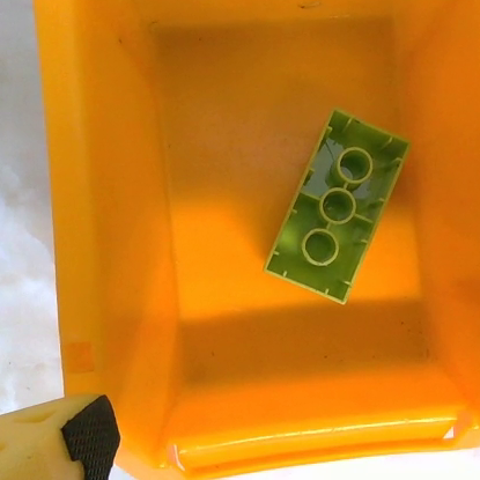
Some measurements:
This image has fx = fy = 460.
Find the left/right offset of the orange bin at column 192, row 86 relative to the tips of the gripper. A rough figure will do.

left: 0.05 metres

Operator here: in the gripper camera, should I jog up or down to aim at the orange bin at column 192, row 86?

up

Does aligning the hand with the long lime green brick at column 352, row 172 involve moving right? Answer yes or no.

yes

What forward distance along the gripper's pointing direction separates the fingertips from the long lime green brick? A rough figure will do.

0.09 metres

